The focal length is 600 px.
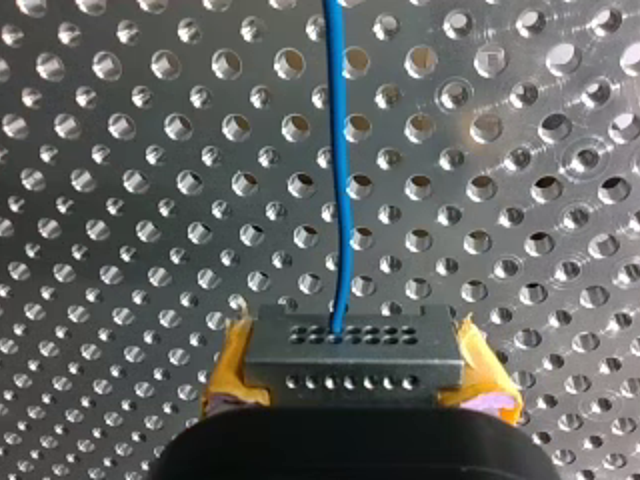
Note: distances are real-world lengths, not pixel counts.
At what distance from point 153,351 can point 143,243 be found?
0.176ft

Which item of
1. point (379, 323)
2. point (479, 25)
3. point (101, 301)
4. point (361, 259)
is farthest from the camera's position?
point (101, 301)

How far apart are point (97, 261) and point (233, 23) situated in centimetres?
11.0

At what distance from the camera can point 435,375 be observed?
0.370 ft

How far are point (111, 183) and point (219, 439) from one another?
16.4cm

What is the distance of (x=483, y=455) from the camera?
0.07 metres

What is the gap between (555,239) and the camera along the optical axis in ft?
0.65

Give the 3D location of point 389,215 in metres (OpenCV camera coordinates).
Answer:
(0.024, -0.009, 0.208)

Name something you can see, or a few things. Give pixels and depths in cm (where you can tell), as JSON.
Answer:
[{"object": "small grey block connector", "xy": [349, 351], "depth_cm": 11.6}, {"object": "thin blue cable", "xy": [339, 181]}]

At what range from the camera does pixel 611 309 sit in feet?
0.68

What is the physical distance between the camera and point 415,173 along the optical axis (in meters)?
0.20

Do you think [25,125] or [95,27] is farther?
[25,125]

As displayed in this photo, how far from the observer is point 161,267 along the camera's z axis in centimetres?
23.5

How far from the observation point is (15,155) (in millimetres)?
223

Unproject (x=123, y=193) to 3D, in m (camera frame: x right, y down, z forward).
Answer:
(-0.071, -0.017, 0.222)

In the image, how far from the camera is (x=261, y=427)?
0.255ft

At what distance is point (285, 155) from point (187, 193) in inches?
1.58

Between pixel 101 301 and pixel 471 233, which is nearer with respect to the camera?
pixel 471 233
